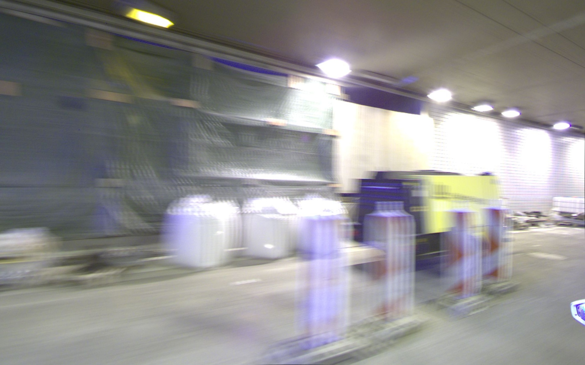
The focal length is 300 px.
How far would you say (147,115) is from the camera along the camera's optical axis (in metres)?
6.05

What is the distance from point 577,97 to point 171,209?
13304 mm

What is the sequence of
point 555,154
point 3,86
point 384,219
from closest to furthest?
point 384,219
point 3,86
point 555,154

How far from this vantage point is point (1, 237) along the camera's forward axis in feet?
14.0

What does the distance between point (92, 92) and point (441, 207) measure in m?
6.23

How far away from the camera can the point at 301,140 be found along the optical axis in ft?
26.0

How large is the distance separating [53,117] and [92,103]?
2.14ft

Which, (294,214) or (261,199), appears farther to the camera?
(294,214)

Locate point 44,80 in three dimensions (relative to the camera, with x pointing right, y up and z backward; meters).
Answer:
(-4.29, 1.72, -5.14)

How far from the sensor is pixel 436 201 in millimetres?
4840

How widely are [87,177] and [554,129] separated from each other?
63.8 feet

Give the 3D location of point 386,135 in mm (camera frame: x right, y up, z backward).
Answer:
(2877, 1471, -9359)

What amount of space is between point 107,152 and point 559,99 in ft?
45.9

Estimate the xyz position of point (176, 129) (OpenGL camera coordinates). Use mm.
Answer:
(-2481, 1114, -6297)

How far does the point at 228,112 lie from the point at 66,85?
297 centimetres

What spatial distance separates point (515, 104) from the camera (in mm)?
11437

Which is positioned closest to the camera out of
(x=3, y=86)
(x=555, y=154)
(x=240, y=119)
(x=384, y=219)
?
(x=384, y=219)

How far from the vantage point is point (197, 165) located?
21.6ft

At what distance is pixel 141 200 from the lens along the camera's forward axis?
5.88 metres

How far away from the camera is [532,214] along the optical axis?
39.9 ft

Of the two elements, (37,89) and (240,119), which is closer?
(37,89)

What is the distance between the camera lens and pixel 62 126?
17.7 ft

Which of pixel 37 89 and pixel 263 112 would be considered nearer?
pixel 37 89
